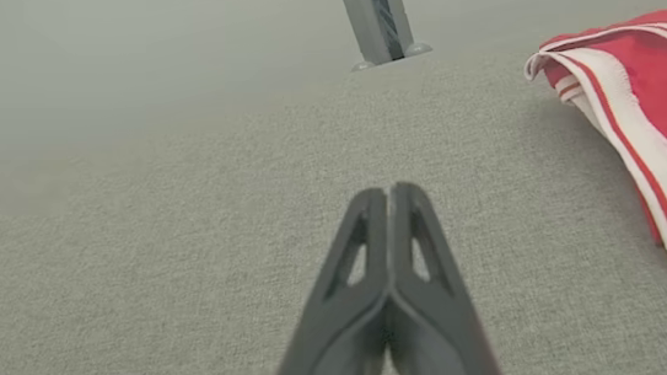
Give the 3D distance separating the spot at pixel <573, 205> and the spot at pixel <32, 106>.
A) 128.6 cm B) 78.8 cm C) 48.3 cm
B)
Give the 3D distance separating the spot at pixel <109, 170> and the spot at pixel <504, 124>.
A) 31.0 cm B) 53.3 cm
A)
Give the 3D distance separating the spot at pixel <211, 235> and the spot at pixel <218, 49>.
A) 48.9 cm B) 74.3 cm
A)
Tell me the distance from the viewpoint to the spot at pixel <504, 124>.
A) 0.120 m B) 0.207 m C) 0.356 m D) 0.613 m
C)
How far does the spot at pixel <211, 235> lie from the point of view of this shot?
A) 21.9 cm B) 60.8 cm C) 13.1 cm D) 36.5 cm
D)
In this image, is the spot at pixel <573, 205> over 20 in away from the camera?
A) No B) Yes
A)
